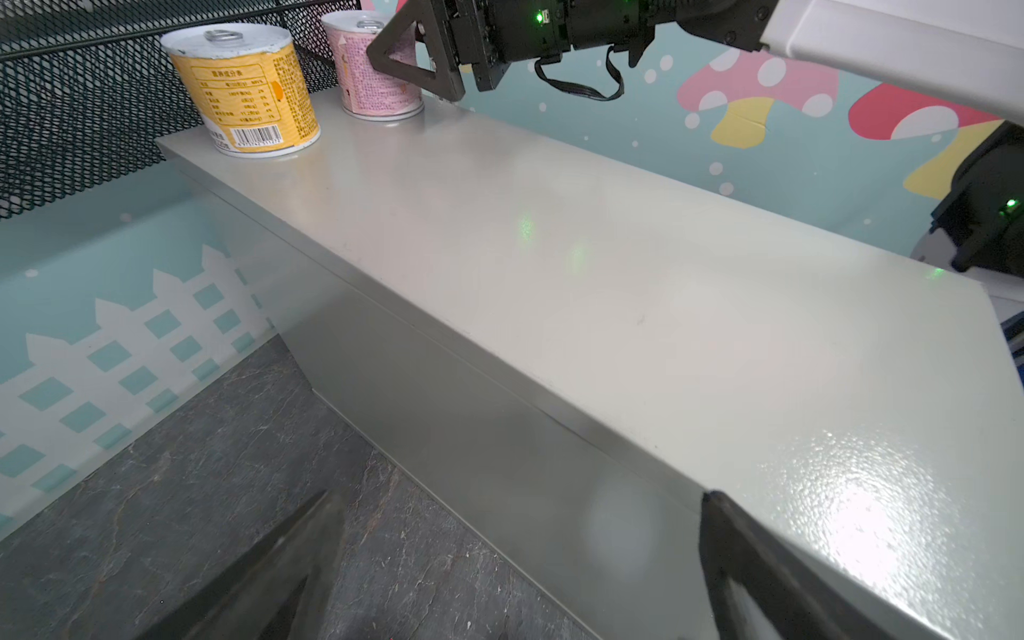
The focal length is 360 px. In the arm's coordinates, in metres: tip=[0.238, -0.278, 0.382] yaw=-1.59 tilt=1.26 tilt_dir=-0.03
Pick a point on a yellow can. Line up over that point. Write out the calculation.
Yellow can: at (236, 61)
Where the gripper would land: (513, 543)
Gap right in the image ≈ -0.176 m
Gap up in the image ≈ 0.233 m
Image right, in the arm's axes = (cos(yaw), sin(yaw)) = (cos(-1.59), sin(-1.59)) = (-0.019, -1.000)
Image up, in the arm's axes = (-sin(yaw), cos(yaw)) = (1.000, -0.019)
Move = gap right × image right + gap up × image up = -0.176 × (-0.019, -1.000) + 0.233 × (1.000, -0.019) = (0.236, 0.172) m
New position = tip + move = (0.238, -0.278) + (0.236, 0.172) = (0.474, -0.106) m
Length of the move = √(0.236² + 0.172²) = 0.292 m
Lined up before moving (within 0.02 m)? 0.292 ≥ 0.02, so no
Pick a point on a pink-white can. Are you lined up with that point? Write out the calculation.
Pink-white can: at (378, 96)
Where the gripper would land: (513, 543)
Gap right in the image ≈ -0.115 m
Gap up in the image ≈ 0.308 m
Image right, in the arm's axes = (cos(yaw), sin(yaw)) = (cos(-1.59), sin(-1.59)) = (-0.019, -1.000)
Image up, in the arm's axes = (-sin(yaw), cos(yaw)) = (1.000, -0.019)
Move = gap right × image right + gap up × image up = -0.115 × (-0.019, -1.000) + 0.308 × (1.000, -0.019) = (0.310, 0.109) m
New position = tip + move = (0.238, -0.278) + (0.310, 0.109) = (0.548, -0.169) m
Length of the move = √(0.310² + 0.109²) = 0.329 m
Lined up (within 0.02 m)? 0.329 ≥ 0.02, so no
